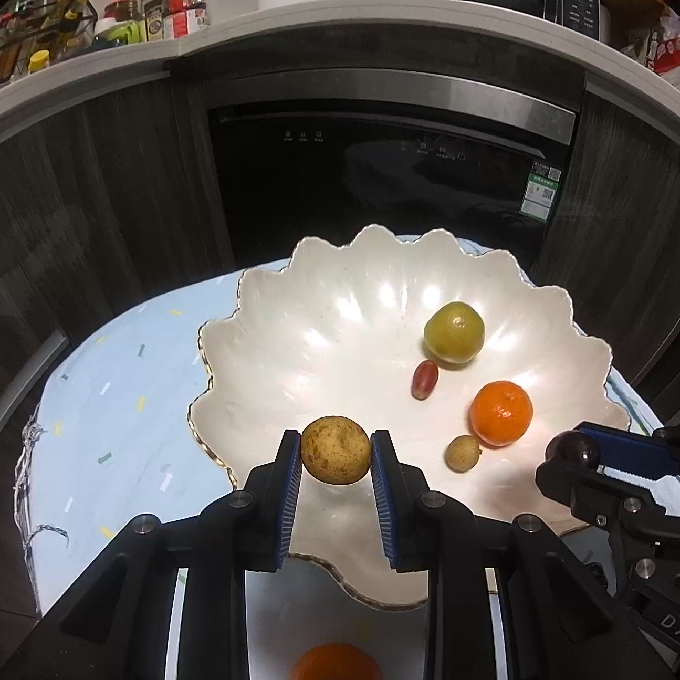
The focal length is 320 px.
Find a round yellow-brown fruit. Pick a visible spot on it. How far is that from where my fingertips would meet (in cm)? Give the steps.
Where the fingertips would meet: at (334, 440), depth ≈ 13.1 cm
Round yellow-brown fruit: at (334, 444), depth ≈ 10.6 cm
Forward = object depth - fingertip depth = 10.6 - 13.1 = -2.5 cm
Right of the fingertips ≈ 0.0 cm
Down from the fingertips ≈ -0.5 cm
Distance = sqrt(forward^2 + right^2 + down^2) = sqrt((-2.5)^2 + 0.0^2 + (-0.5)^2) = 2.5 cm
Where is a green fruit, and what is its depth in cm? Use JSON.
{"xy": [454, 333], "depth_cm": 22.1}
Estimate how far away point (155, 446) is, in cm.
20.8
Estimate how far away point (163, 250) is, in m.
0.534
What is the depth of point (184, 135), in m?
0.453
